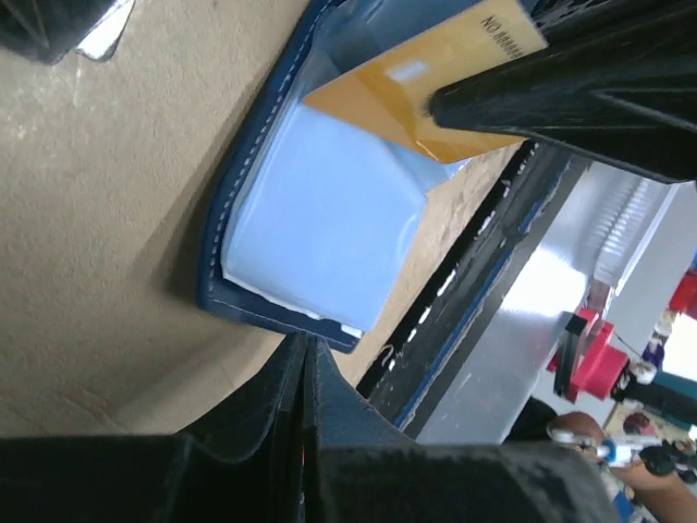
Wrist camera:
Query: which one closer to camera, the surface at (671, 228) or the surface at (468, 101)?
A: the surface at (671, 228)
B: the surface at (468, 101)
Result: B
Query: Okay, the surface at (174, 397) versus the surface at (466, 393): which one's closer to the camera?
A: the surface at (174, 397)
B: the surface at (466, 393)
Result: A
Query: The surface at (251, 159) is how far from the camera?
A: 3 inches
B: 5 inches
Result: B
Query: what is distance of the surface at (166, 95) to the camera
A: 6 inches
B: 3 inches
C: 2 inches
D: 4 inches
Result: D
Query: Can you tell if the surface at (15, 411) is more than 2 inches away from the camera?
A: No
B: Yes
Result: B
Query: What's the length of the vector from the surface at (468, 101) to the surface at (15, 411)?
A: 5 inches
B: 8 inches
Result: A
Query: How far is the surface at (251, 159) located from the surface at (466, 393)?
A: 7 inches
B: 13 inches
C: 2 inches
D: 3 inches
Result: B
